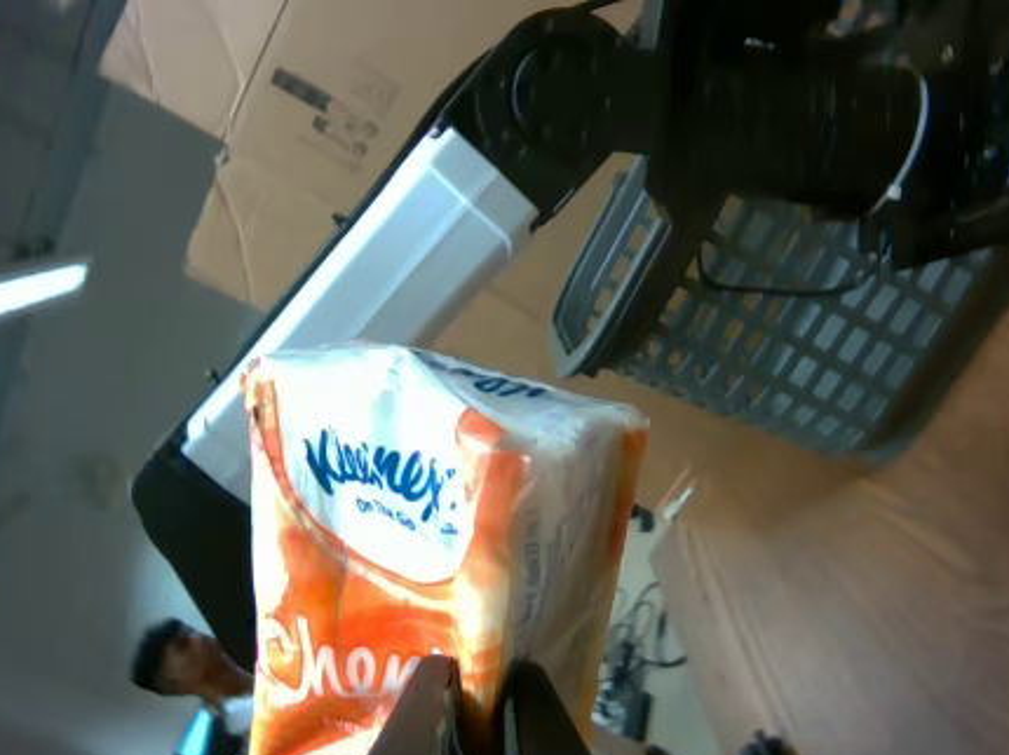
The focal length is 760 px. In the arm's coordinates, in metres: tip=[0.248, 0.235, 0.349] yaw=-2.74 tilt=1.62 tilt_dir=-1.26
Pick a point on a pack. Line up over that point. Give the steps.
Pack: at (430, 563)
Where the gripper would land: (491, 698)
Gap right in the picture ~ 0.012 m, after correcting for the viewing angle (in raw pixels, the point is left of the landing spot)
Gap up in the picture ~ 0.003 m
Picture right, in the arm's axes = (cos(yaw), sin(yaw)) = (cos(-2.74), sin(-2.74)) = (-0.920, -0.391)
Picture up, in the arm's axes = (-sin(yaw), cos(yaw)) = (0.391, -0.920)
Move = gap right * picture right + gap up * picture up = 0.012 * (-0.920, -0.391) + 0.003 * (0.391, -0.920) = (-0.010, -0.007) m
Goal = tip + move = (0.248, 0.235) + (-0.010, -0.007) = (0.238, 0.228) m
Distance to move = sqrt((-0.010)**2 + (-0.007)**2) = 0.012 m
Lined up already (within 0.02 m)? 0.012 < 0.02, so yes
